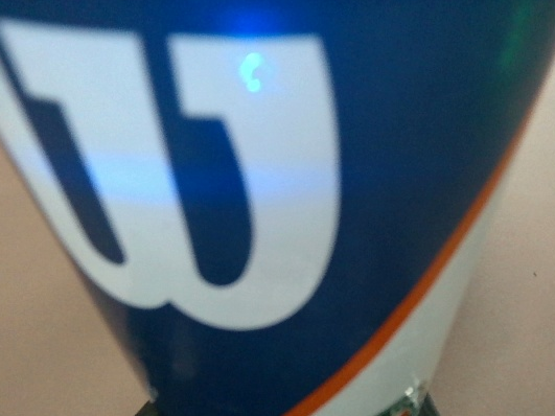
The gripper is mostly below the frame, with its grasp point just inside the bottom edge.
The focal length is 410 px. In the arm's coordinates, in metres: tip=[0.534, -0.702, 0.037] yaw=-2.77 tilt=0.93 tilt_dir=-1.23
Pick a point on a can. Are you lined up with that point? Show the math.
Can: at (298, 209)
Spot straight below the gripper: (295, 407)
Offset right in the picture ~ 0.002 m
Offset up in the picture ~ -0.012 m (as if seen from straight overhead; perspective puts the point's pixel above the landing spot)
Picture right, in the arm's axes = (cos(yaw), sin(yaw)) = (cos(-2.77), sin(-2.77)) = (-0.932, -0.363)
Picture up, in the arm's axes = (-sin(yaw), cos(yaw)) = (0.363, -0.932)
Move = offset right * picture right + offset up * picture up = 0.002 * (-0.932, -0.363) + (-0.012) * (0.363, -0.932) = (-0.006, 0.010) m
New position = tip + move = (0.534, -0.702) + (-0.006, 0.010) = (0.528, -0.692) m
Distance to move = sqrt((-0.006)**2 + 0.010**2) = 0.012 m
Lined up (within 0.02 m)? 0.012 < 0.02, so yes
